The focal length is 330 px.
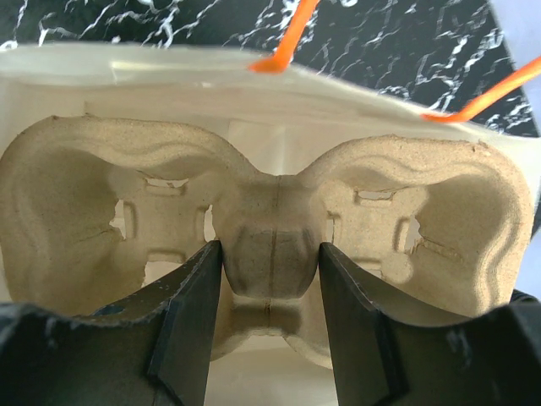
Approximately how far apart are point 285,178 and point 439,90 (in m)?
0.45

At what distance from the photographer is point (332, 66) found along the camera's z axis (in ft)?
1.30

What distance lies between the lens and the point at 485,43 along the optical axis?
493 millimetres

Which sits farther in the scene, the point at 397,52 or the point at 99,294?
the point at 397,52

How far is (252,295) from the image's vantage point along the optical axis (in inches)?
5.37

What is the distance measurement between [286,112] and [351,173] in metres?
0.21

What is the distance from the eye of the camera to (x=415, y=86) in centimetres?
45.5

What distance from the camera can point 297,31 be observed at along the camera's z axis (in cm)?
37.1

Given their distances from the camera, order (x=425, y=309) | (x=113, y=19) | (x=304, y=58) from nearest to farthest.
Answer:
(x=425, y=309)
(x=113, y=19)
(x=304, y=58)

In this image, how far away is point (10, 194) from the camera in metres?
0.12

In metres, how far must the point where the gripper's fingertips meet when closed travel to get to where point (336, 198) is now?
0.04

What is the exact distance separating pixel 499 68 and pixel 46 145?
2.040 feet

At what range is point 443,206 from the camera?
154 millimetres

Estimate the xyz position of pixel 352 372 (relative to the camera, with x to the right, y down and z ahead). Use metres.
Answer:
(0.021, 0.044, 0.086)

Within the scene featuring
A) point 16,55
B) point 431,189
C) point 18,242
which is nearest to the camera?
point 18,242

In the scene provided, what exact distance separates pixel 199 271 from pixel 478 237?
0.389ft

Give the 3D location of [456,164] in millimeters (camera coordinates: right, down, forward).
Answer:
(70, -16, 126)

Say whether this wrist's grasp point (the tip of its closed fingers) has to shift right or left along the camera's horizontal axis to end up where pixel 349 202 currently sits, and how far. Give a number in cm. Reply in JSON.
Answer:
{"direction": "right", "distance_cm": 3.7}

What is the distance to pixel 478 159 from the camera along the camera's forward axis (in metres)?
0.12

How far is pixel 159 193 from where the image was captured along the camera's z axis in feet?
0.52

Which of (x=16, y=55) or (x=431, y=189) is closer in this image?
(x=431, y=189)

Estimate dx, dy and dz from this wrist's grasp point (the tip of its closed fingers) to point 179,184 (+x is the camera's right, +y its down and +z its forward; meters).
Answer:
(-0.042, -0.030, 0.006)

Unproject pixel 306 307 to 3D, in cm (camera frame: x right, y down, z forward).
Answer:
(1.4, 4.4, 14.5)

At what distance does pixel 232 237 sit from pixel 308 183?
3.6cm

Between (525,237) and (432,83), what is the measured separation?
0.40m

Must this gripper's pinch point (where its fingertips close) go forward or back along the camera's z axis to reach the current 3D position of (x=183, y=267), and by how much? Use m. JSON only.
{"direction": "back", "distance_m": 0.039}

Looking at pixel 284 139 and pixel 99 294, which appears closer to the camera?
pixel 99 294
